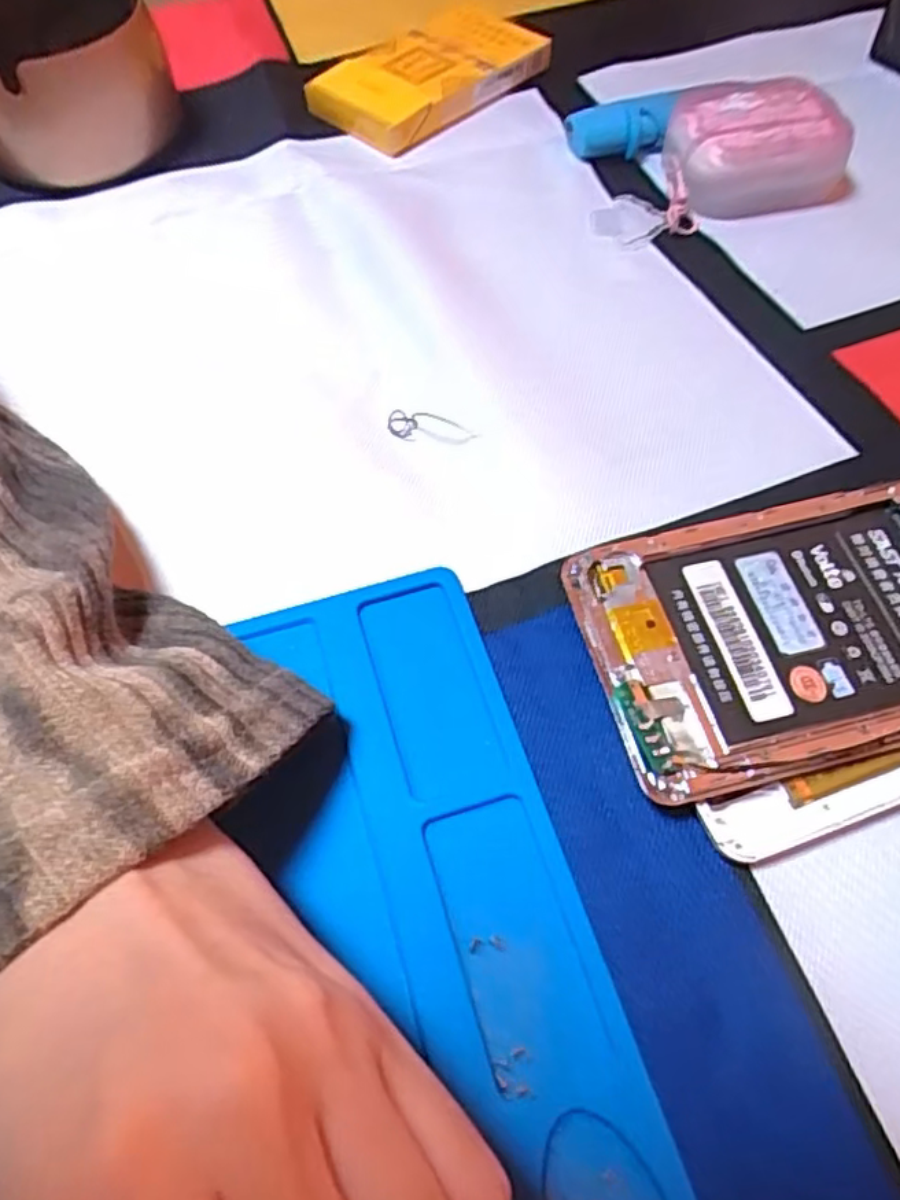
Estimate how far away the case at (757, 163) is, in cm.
31.7
